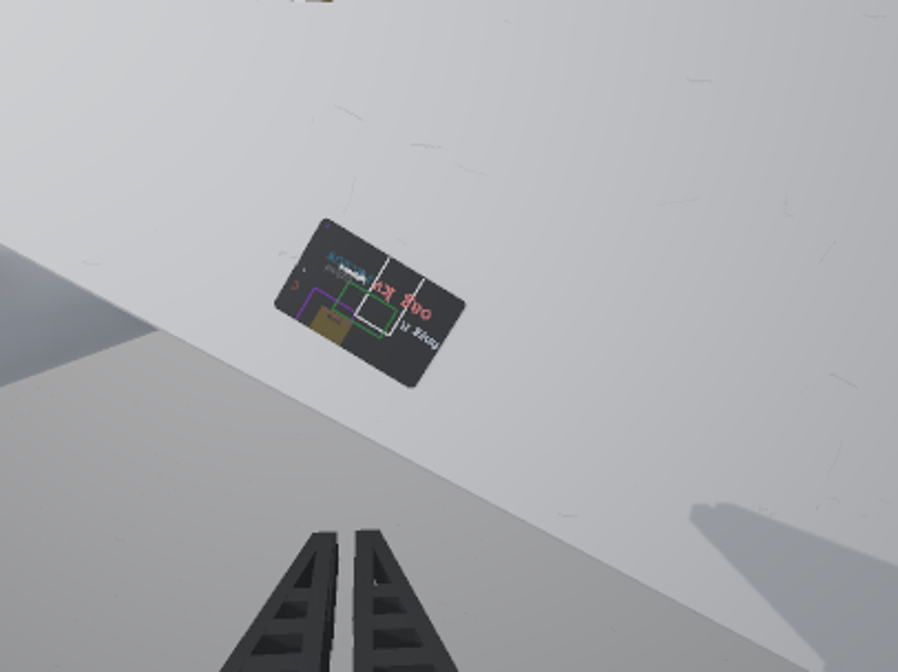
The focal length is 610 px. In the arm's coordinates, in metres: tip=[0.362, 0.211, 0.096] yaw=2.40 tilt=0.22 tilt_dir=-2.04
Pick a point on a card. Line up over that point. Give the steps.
Card: pixel (368, 303)
Going straight down, the gripper lands at: (384, 373)
Gap right in the image ≈ -0.006 m
Gap up in the image ≈ 0.038 m
Image right, in the arm's axes = (cos(yaw), sin(yaw)) = (cos(2.40), sin(2.40)) = (-0.737, 0.675)
Image up, in the arm's axes = (-sin(yaw), cos(yaw)) = (-0.675, -0.737)
Move = gap right × image right + gap up × image up = -0.006 × (-0.737, 0.675) + 0.038 × (-0.675, -0.737) = (-0.021, -0.032) m
New position = tip + move = (0.362, 0.211) + (-0.021, -0.032) = (0.341, 0.179) m
Distance to move = √((-0.021)² + (-0.032)²) = 0.038 m
Already lined up (within 0.02 m)? 0.038 ≥ 0.02, so no
